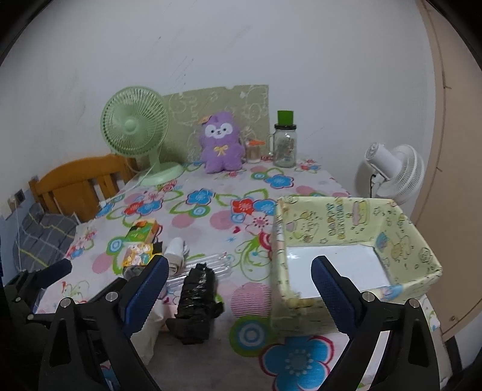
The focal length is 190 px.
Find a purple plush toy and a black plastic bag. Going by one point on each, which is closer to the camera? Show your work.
Purple plush toy: at (223, 152), depth ≈ 56.0 cm
Black plastic bag: at (198, 308), depth ≈ 18.6 cm
Compare the depths: 18.6 < 56.0
Closer: black plastic bag
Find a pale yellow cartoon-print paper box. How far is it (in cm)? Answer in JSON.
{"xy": [377, 223], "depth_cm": 23.5}
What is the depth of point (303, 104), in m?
0.600
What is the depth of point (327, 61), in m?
0.495
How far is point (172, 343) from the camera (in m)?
0.167
